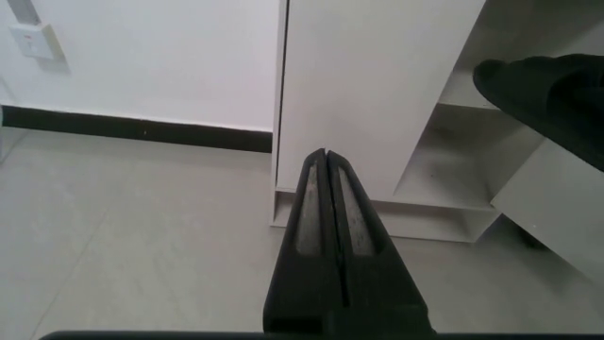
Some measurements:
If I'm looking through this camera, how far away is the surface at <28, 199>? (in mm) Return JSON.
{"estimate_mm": 562}
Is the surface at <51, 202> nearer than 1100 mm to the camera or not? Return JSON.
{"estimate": true}
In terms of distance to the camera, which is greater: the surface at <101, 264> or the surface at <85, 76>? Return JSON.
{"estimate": "surface at <85, 76>"}
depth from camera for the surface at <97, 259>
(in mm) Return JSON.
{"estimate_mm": 498}
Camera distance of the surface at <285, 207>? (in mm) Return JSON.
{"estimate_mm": 603}
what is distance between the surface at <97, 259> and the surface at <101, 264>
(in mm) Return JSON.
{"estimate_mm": 14}
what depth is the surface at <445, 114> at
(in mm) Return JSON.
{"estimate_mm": 626}
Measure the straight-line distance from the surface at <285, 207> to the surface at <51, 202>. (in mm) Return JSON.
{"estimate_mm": 433}
